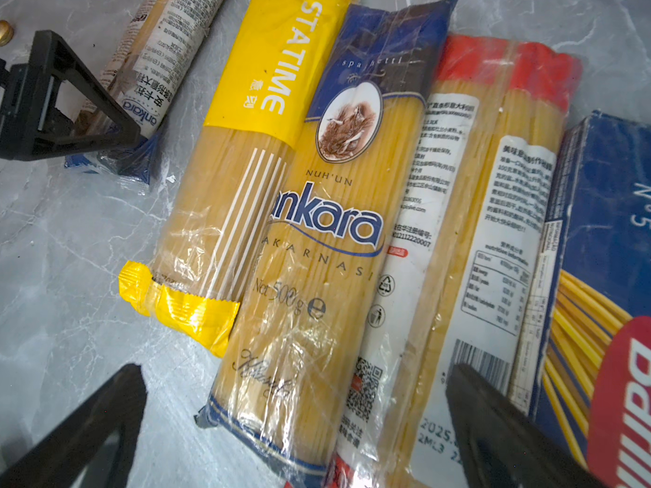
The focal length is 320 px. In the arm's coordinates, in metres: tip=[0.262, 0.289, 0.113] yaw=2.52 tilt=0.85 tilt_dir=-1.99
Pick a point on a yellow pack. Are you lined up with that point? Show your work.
Yellow pack: at (190, 289)
Spot straight below the gripper: (324, 359)
Gap right in the picture ≈ -0.074 m
Gap up in the picture ≈ 0.033 m
Picture right, in the arm's axes = (cos(yaw), sin(yaw)) = (cos(2.52), sin(2.52)) = (-0.813, 0.582)
Picture up, in the arm's axes = (-sin(yaw), cos(yaw)) = (-0.582, -0.813)
Move = gap right × picture right + gap up × picture up = -0.074 × (-0.813, 0.582) + 0.033 × (-0.582, -0.813) = (0.041, -0.070) m
Target = tip + move = (0.262, 0.289) + (0.041, -0.070) = (0.303, 0.219) m
Length of the move = √(0.041² + (-0.070)²) = 0.081 m
Lined up (within 0.02 m)? 0.081 ≥ 0.02, so no
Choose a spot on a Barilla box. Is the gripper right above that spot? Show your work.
Barilla box: at (632, 342)
Spot straight below the gripper: (324, 359)
Gap right in the picture ≈ 0.127 m
Gap up in the picture ≈ 0.008 m
Picture right, in the arm's axes = (cos(yaw), sin(yaw)) = (cos(2.52), sin(2.52)) = (-0.813, 0.582)
Picture up, in the arm's axes = (-sin(yaw), cos(yaw)) = (-0.582, -0.813)
Move = gap right × picture right + gap up × picture up = 0.127 × (-0.813, 0.582) + 0.008 × (-0.582, -0.813) = (-0.108, 0.067) m
Target = tip + move = (0.262, 0.289) + (-0.108, 0.067) = (0.154, 0.356) m
Length of the move = √((-0.108)² + 0.067²) = 0.127 m
Lined up (within 0.02 m)? 0.127 ≥ 0.02, so no
